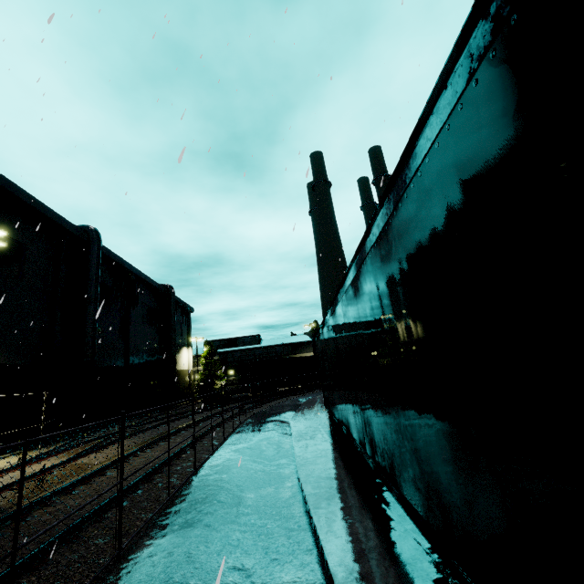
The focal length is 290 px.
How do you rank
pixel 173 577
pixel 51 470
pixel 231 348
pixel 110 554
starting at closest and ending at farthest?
pixel 173 577 < pixel 110 554 < pixel 51 470 < pixel 231 348

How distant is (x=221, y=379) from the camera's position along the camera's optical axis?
4716 cm

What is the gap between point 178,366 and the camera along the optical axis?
44562 millimetres

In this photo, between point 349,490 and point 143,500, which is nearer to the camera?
point 349,490

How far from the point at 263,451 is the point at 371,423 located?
27.9 ft

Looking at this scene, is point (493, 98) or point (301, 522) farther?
point (301, 522)

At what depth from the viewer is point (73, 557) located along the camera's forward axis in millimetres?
4641

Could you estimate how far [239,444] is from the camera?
1176 centimetres

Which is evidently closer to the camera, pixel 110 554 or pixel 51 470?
pixel 110 554

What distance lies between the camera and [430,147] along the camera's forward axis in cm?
167

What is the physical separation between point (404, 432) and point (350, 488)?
4109 mm

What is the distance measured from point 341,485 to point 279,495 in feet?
6.55

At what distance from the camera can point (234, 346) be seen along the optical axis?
56.4m

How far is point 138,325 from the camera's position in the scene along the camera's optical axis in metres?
33.5

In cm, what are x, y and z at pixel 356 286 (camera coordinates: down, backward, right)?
(-7, -392, 86)

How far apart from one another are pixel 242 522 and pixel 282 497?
1.42 m

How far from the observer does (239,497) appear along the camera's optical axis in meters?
6.91

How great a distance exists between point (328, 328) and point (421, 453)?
17.2ft

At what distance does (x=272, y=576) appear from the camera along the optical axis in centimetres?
432

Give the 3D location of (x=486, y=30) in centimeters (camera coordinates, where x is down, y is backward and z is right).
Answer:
(-103, -115, 77)

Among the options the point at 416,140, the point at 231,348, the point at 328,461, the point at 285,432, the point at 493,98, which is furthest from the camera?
the point at 231,348

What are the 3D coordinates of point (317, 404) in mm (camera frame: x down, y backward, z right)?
(7827, -20281, 1743)

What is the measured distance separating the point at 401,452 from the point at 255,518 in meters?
4.88
